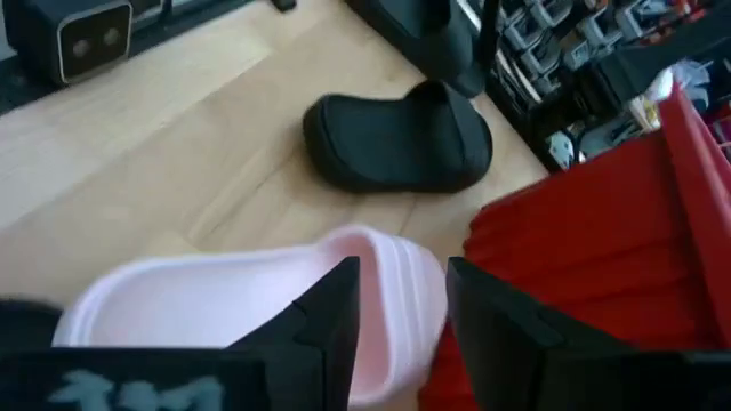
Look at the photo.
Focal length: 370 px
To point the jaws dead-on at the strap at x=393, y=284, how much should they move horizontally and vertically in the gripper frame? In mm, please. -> Right by 6 mm and down by 67 mm.
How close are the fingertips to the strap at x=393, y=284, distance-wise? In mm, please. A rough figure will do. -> Approx. 117 mm.
